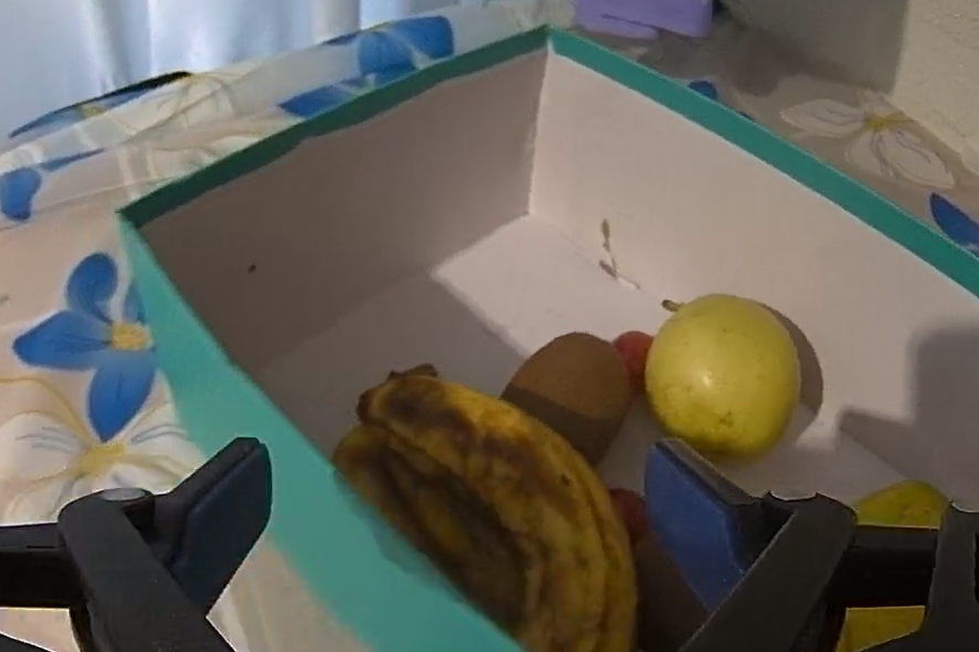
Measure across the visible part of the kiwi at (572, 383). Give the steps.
Physical size ≈ 4.2 cm
Edges: (532, 353), (623, 420)
Size in the image = √((623 − 532)² + (420 − 353)²) = 113 px
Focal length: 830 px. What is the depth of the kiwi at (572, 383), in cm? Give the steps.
Depth = focal length × physical size / size in the image = 830 × 4.2 / 113 = 30.8 cm
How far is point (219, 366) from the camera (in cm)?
21.7
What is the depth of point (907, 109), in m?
0.515
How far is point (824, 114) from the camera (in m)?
0.511
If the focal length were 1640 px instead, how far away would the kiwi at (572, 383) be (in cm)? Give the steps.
Depth = focal length × physical size / size in the image = 1640 × 4.2 / 113 = 61.0 cm
